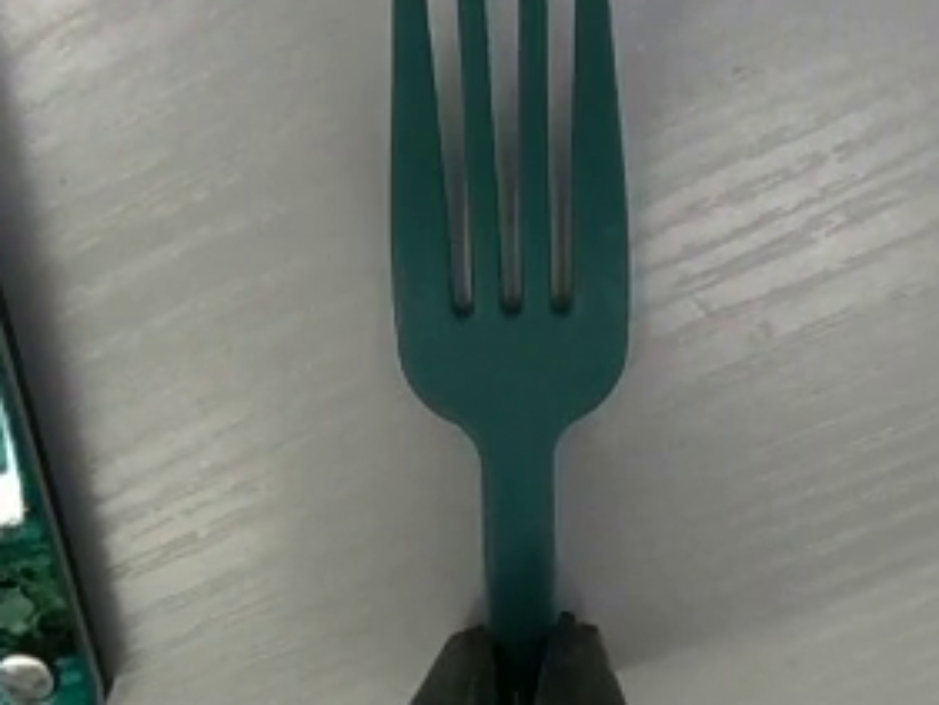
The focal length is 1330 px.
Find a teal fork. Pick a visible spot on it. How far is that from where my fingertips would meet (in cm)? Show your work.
Where the fingertips would meet: at (531, 659), depth ≈ 14.9 cm
Teal fork: at (509, 292), depth ≈ 12.9 cm
Ahead = object depth - fingertip depth = 12.9 - 14.9 = -2.0 cm
Right of the fingertips ≈ -0.1 cm
Down from the fingertips ≈ -3.8 cm
Total distance = √(ahead² + right² + down²) = √((-2.0)² + (-0.1)² + (-3.8)²) = 4.3 cm
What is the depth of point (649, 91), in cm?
12.4
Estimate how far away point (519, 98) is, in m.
0.121
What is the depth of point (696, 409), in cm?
14.0
